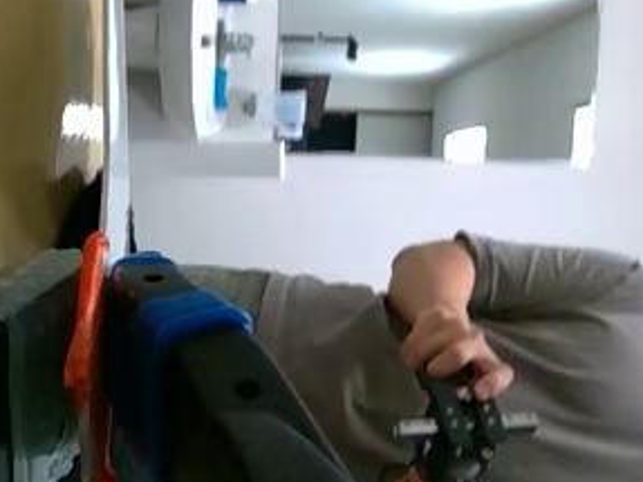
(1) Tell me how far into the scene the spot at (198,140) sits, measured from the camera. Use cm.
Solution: around 222.0 centimeters
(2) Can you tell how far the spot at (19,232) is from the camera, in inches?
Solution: around 5.0 inches
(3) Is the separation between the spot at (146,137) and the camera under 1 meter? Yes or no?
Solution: no
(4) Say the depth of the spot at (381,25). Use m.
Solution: around 2.579 meters
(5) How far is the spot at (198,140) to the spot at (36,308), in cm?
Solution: around 215.4 centimeters
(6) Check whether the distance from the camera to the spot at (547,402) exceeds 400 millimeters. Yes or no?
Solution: yes
